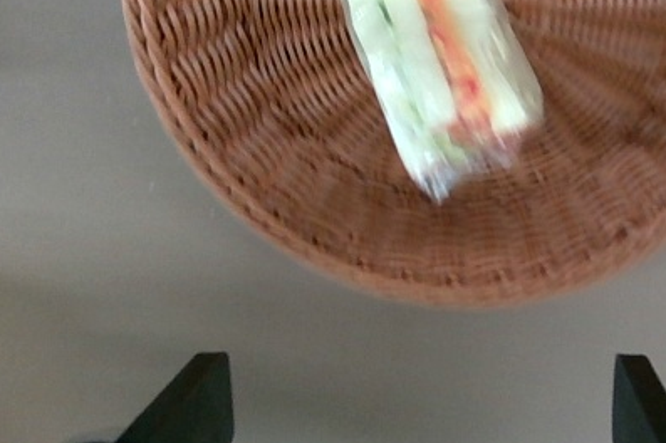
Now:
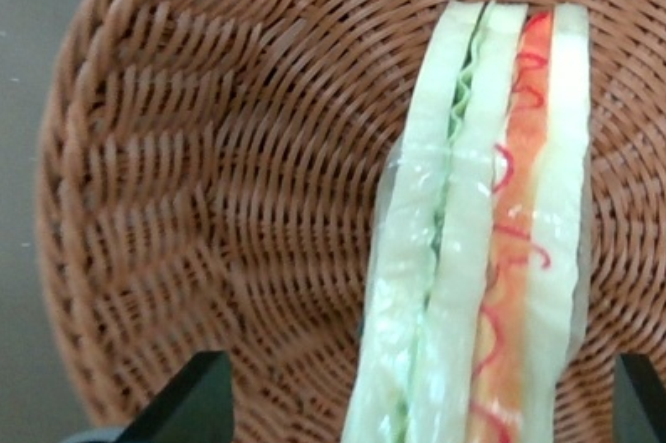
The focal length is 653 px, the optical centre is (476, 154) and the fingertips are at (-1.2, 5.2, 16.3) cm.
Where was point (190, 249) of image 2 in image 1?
[295, 145]
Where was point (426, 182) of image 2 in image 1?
out of view
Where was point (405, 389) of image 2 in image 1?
[409, 96]
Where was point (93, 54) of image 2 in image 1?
[155, 60]
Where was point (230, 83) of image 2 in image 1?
[243, 31]
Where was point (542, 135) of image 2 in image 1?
out of view
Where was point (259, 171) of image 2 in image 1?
[299, 74]
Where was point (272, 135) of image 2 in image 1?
[289, 46]
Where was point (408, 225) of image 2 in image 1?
[367, 20]
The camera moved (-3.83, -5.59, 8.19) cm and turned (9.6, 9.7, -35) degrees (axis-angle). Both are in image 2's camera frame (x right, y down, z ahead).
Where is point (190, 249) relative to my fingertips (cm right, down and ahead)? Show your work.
Match in image 1: (295, 145)
Lens distortion: small
Without the rotation = (295, 145) rotated by (-9.6, -9.7, 35) degrees = (184, 108)
Parallax in y = 108 - 249 = -141 px
Pixels from centre = 108 - 154 = -46 px
Depth = (focal length × move down - pixels from centre × move ahead) / parallax = (653 × (-5.59) - (-46) × 8.19) / (-141) = (-3650.27 - (-376.74)) / (-141) = -3273.53 / (-141) = 23.2 cm
Right of the camera = (x - centre x) × depth / focal length = (190 - 476) × 23.2 / 653 = -10.2 cm
Down from the camera = (y - centre y) × depth / focal length = (249 - 154) × 23.2 / 653 = 3.4 cm
Offset = (right, down, depth) - fingertips = (-10.2, 3.4, 23.2) - (-1.2, 5.2, 16.3) = (-9.0, -1.8, 6.9) cm
Would the fingertips close on that exact spot? no
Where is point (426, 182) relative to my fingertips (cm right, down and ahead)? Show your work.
Match in image 1: out of view, so can't triangulate
Estimated depth ≈ 16.4 cm
Right of the camera = (x - centre x) × depth / focal length = (426 - 476) × 16.4 / 653 = -1.3 cm
Down from the camera = (y - centre y) × depth / focal length = (182 - 154) × 16.4 / 653 = 0.7 cm
Offset = (right, down, depth) - fingertips = (-1.3, 0.7, 16.4) - (-1.2, 5.2, 16.3) = (-0.1, -4.5, 0.1) cm
Would the fingertips close on that exact spot? no
